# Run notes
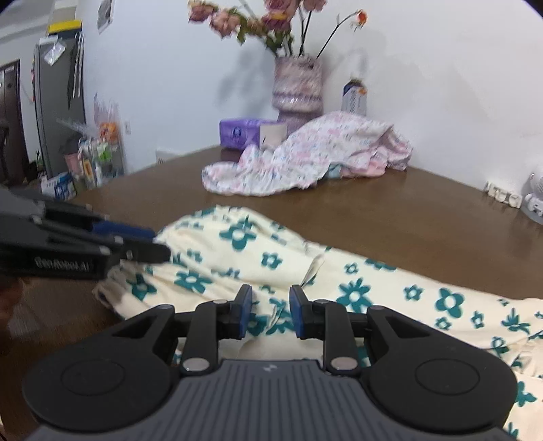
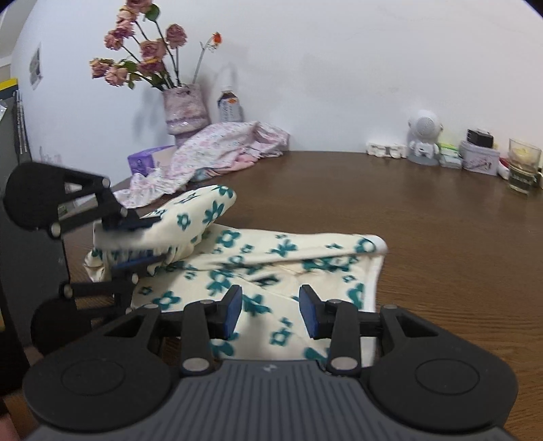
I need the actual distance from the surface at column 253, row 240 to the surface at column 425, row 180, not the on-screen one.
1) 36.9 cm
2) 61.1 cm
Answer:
1) 36.9 cm
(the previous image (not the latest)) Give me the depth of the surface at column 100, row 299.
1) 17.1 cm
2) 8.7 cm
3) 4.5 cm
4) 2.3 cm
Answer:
1) 17.1 cm
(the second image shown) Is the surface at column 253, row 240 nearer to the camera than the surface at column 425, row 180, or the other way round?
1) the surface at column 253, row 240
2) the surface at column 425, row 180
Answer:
1) the surface at column 253, row 240
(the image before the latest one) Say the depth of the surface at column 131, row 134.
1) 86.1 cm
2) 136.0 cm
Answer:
2) 136.0 cm
